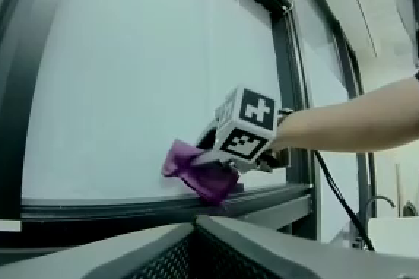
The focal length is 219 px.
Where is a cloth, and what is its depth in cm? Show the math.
Pixel: (198, 170)
Edge pixels: (168, 152), (233, 192)
Size in the image = sqrt((233 - 168)^2 + (192 - 152)^2) = 76 px
Real size ≈ 13.7 cm
Distance from the camera = focal length * real size / size in the image = 219 * 13.7 / 76 = 39.5 cm
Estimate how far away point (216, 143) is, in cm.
30.2
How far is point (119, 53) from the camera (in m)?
0.404
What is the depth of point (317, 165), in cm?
72.7
